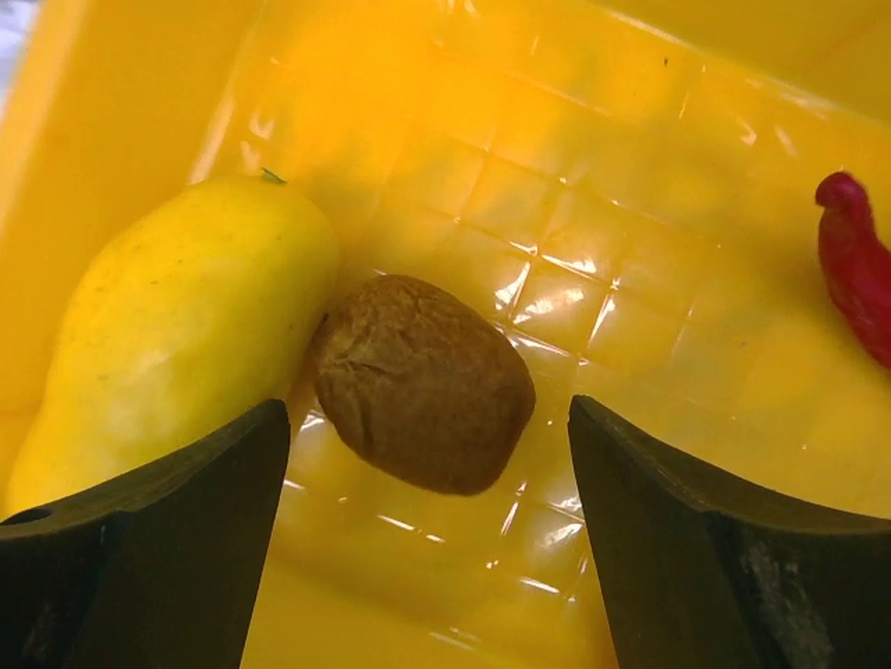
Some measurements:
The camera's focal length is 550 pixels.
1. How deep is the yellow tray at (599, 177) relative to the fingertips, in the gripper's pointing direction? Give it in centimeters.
Around 7.6 centimeters
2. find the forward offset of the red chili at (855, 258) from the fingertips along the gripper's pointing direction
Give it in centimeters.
Around 2.9 centimeters
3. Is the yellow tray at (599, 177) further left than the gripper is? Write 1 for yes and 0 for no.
0
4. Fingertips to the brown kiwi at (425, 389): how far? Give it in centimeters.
Around 0.9 centimeters
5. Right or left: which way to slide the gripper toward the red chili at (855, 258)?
Right
